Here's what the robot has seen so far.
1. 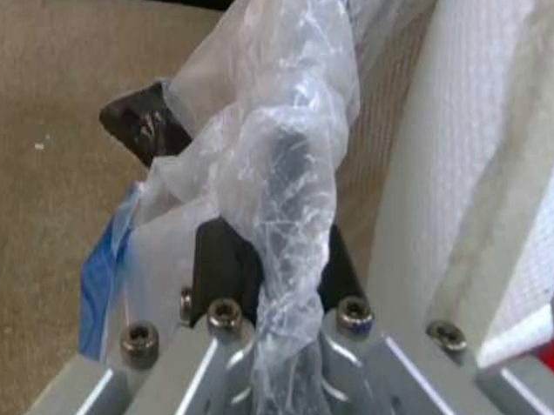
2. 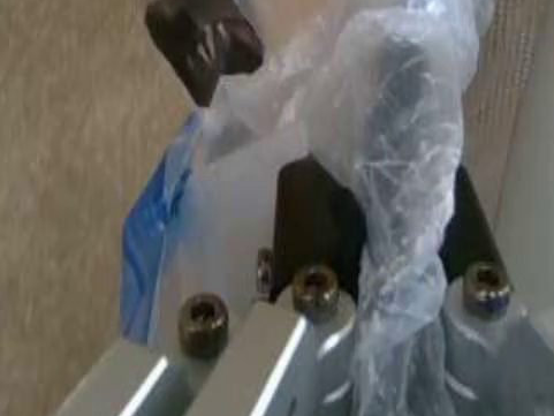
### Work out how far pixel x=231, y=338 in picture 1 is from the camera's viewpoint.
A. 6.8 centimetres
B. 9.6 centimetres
B

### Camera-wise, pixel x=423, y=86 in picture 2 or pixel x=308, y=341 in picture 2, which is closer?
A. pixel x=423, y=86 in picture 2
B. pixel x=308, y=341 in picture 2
B

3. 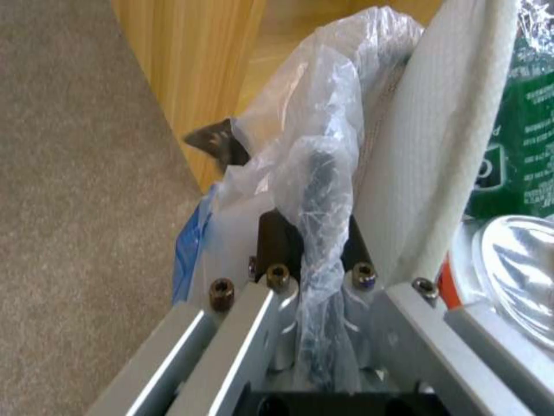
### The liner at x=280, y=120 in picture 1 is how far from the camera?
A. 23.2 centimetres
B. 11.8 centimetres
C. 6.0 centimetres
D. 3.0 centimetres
B

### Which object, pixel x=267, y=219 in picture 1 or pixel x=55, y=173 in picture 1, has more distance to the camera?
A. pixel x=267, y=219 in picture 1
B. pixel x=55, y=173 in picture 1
B

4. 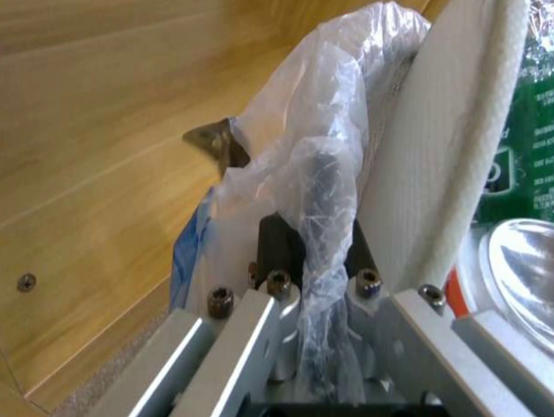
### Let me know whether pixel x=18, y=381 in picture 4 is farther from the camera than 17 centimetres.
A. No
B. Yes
B

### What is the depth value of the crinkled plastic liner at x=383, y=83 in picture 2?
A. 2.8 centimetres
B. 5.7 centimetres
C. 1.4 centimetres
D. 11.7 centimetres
D

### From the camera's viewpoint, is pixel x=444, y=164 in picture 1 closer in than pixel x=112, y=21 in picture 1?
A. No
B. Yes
B

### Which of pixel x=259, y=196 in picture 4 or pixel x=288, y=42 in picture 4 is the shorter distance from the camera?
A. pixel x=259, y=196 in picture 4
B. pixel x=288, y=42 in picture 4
A

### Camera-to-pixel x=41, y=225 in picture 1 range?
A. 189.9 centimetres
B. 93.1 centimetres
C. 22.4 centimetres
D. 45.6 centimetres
D

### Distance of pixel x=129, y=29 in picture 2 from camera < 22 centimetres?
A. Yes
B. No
B

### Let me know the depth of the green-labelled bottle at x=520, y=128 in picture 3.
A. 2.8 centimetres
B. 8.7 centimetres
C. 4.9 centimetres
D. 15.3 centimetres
D

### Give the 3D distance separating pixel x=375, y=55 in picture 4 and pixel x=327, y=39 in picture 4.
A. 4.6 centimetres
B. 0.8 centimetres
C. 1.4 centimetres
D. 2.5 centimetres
D

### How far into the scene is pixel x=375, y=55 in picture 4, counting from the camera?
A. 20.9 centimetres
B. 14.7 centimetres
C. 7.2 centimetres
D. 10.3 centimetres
B

